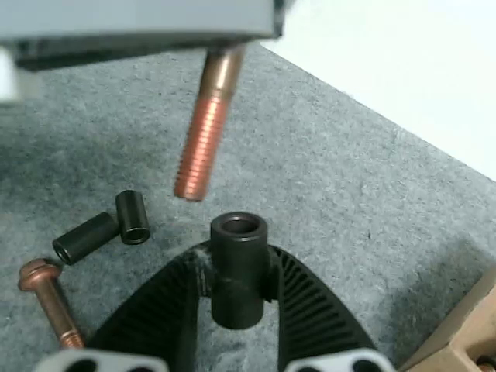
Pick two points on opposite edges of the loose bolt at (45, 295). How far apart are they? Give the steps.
Actual size ~ 4.9 cm
Edges: (34, 260), (61, 346)
Apparent size = sqrt((61 - 34)**2 + (346 - 260)**2) = 90 px
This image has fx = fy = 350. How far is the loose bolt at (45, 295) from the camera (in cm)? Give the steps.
Depth = focal length * actual size / apparent size = 350 * 4.9 / 90 = 19.1 cm
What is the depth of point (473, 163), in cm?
41.4
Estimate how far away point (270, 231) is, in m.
0.26
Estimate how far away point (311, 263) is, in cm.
25.1
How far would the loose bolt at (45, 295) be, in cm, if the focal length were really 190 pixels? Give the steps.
Depth = focal length * actual size / apparent size = 190 * 4.9 / 90 = 10.3 cm
